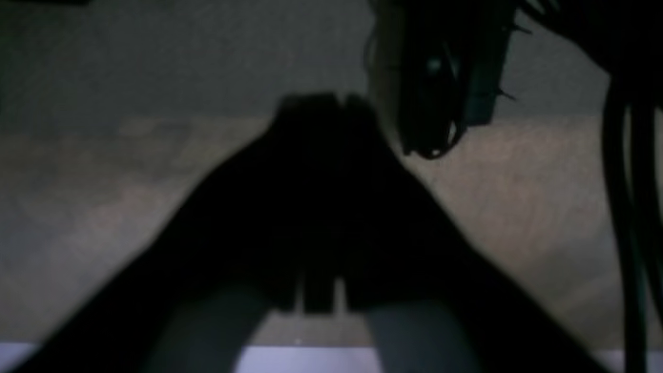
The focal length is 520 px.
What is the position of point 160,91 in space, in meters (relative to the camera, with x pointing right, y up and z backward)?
(-0.235, 0.132, -0.700)

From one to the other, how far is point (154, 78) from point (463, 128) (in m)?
0.413

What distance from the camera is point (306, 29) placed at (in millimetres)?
640

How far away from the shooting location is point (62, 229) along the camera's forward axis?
2.880 feet

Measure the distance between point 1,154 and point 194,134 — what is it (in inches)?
12.05

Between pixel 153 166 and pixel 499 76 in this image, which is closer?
pixel 499 76

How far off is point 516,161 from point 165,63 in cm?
51.7

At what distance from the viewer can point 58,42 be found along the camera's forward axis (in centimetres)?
65.1

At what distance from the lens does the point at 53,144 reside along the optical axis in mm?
759

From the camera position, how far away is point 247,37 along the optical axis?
648mm

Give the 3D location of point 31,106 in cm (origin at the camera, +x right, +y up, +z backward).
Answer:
(-42.7, 11.4, -71.5)

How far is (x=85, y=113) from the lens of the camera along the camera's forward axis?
723 mm

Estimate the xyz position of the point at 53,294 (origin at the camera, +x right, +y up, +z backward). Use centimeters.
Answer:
(-54.0, -20.9, -99.6)

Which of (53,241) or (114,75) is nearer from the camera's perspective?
(114,75)

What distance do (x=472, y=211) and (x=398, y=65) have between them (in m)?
0.289

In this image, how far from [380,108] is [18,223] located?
0.642m

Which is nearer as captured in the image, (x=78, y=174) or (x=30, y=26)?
(x=30, y=26)

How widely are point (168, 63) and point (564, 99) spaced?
20.84 inches

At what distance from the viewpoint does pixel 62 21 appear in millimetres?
631

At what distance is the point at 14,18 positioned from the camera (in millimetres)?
629

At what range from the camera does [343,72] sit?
0.683 m
